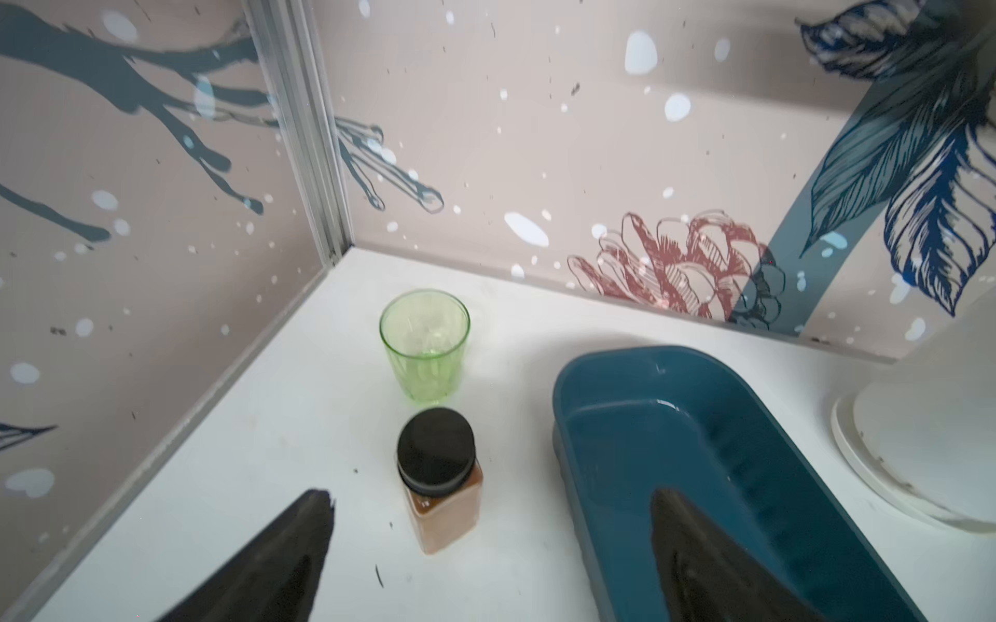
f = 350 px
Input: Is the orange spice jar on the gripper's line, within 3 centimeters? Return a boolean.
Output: false
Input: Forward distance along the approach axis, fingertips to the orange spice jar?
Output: 6.1 centimeters
